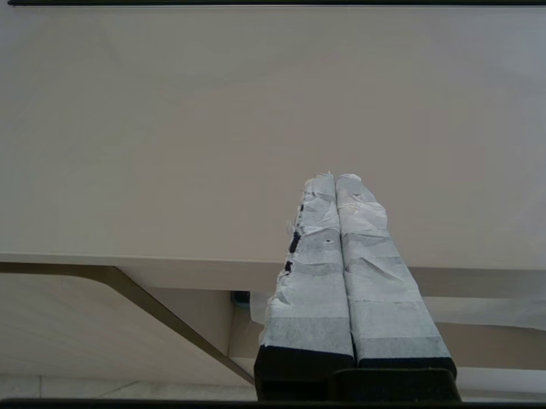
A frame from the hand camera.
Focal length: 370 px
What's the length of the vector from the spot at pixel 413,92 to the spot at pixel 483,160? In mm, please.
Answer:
about 84 mm
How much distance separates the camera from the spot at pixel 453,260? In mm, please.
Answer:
about 224 mm
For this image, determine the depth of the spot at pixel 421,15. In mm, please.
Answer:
about 361 mm
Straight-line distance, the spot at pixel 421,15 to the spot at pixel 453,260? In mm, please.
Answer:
about 266 mm
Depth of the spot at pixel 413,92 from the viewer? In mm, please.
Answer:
about 305 mm
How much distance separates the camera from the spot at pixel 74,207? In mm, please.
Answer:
about 269 mm
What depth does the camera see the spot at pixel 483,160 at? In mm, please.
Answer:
about 263 mm
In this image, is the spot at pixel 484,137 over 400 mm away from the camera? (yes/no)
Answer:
no
